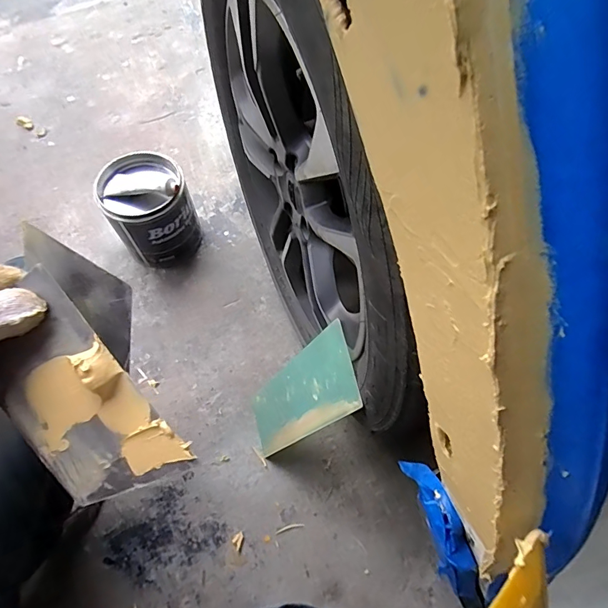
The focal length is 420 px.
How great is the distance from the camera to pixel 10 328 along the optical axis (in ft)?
0.75

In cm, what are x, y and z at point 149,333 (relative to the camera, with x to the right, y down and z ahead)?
(-28.3, 5.5, 78.1)

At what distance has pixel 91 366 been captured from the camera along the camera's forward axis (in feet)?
0.75

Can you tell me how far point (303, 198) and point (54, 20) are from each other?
106.9 centimetres

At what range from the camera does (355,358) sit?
18.12 inches

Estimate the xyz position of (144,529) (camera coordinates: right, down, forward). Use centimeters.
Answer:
(-24.1, 34.1, 64.3)

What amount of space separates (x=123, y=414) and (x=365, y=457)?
530 millimetres

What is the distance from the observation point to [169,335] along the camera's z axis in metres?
0.78

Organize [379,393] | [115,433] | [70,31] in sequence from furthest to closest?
[70,31], [379,393], [115,433]

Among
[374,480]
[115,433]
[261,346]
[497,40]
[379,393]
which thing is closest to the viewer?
[497,40]

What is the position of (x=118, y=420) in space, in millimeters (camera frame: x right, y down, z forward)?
(-104, 65, 237)

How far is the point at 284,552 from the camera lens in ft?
2.08

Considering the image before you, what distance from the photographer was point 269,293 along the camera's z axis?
82.2 centimetres

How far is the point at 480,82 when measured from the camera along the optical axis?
87mm

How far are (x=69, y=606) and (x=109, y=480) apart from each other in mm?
523

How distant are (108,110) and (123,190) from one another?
15.17 inches

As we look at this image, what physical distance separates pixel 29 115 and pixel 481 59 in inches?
45.76

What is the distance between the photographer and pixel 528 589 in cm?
14.9

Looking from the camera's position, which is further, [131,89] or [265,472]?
[131,89]

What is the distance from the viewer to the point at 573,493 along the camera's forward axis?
144mm

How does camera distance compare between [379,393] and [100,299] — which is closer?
[100,299]

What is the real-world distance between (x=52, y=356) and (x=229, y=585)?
1.763ft

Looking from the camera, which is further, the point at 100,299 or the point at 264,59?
the point at 264,59
